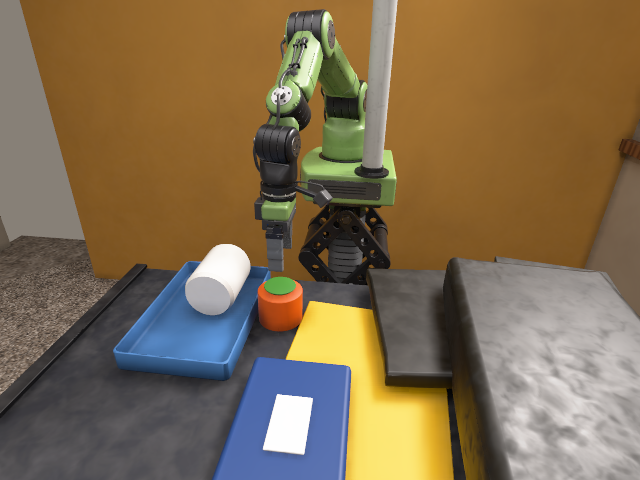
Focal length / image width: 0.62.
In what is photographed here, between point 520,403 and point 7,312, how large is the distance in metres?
2.450

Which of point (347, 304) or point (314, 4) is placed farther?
point (314, 4)

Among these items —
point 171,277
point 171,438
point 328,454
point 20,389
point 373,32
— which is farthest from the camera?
point 171,277

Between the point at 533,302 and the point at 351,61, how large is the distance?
1335 millimetres

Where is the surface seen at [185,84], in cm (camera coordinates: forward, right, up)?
(183.1, -61.4, 71.0)

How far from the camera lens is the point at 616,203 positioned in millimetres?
1799

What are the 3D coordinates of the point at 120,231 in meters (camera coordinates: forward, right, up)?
(2.227, -1.107, 0.047)

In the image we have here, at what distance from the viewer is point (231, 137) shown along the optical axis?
75.50 inches

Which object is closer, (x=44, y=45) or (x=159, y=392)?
(x=159, y=392)

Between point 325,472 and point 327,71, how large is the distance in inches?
30.12

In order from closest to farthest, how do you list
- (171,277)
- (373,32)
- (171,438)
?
(171,438), (373,32), (171,277)

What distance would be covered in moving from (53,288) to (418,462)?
2380mm

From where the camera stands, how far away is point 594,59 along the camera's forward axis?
1.608 m

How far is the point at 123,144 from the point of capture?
1.995m

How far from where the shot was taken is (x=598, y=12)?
153.8 cm

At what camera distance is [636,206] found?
166.9 cm

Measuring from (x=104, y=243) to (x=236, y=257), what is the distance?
169.4cm

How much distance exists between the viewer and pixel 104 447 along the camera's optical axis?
61.2 cm

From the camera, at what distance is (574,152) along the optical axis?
5.823ft

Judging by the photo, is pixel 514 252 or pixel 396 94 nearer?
pixel 396 94

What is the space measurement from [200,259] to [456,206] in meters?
1.394

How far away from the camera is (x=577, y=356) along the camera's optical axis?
613 mm

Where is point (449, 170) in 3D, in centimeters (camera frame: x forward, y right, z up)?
(187.2, 60.4, 32.4)
